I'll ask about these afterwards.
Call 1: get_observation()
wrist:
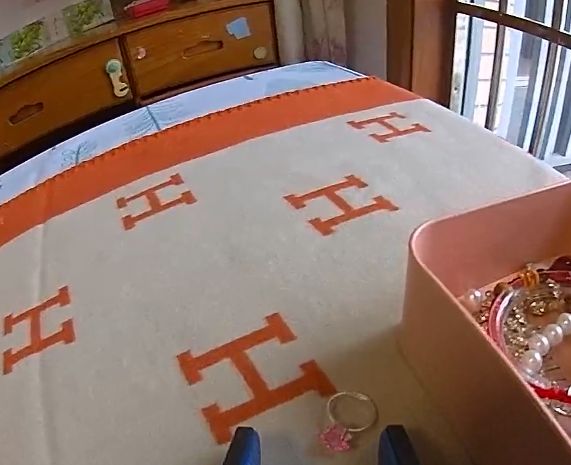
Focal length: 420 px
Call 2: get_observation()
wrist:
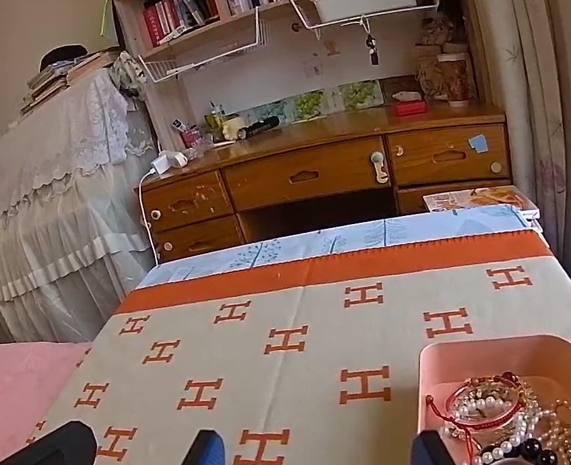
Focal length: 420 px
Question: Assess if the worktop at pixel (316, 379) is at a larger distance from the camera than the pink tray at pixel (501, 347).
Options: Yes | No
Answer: Yes

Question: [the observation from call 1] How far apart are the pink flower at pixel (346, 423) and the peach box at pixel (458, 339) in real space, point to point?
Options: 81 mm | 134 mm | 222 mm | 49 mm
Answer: 49 mm

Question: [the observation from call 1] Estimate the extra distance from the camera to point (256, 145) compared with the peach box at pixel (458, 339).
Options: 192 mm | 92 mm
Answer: 192 mm

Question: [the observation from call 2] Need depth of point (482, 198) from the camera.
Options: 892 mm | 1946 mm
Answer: 892 mm

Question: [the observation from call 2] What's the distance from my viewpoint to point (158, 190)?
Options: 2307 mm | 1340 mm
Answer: 1340 mm

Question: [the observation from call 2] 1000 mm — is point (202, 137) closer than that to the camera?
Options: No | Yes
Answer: No

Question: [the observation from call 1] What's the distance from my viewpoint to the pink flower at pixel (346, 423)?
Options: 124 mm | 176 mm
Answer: 124 mm

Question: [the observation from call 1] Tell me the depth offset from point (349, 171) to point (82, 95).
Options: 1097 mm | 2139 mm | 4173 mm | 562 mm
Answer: 562 mm

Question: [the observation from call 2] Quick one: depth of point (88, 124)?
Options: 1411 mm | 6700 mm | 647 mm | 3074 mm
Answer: 1411 mm

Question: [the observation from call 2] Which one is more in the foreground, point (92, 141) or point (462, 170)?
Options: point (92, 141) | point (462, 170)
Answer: point (462, 170)

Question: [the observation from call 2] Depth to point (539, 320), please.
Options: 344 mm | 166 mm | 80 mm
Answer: 344 mm

